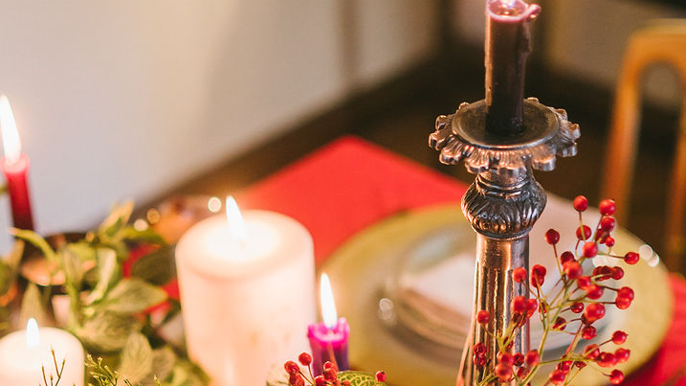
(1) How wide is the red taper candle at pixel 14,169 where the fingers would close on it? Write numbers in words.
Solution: two centimetres
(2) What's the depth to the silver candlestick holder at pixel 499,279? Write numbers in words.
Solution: ninety centimetres
